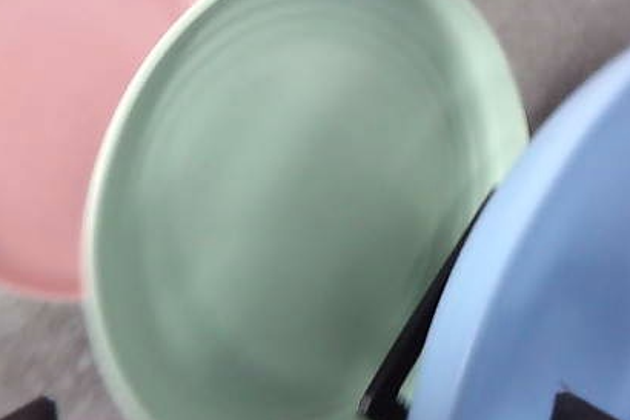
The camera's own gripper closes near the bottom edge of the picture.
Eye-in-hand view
To get my fingers lined up with the blue plate near (x=616, y=277), which way and how far do I move sideways? No need to be exact.
Answer:
right 3 inches
How far left/right must the TCP travel to sit in line with the pink plate near (x=19, y=26)? No need to be exact.
Answer:
left 6 inches
Along the gripper's own up/down axis, how far is the pink plate near (x=19, y=26) from the gripper's pointing line? No need to be exact.
Answer:
up 2 inches
Distance from the end of the fingers to the green plate near (x=306, y=145), please. No need to be exact.
Answer:
6 inches
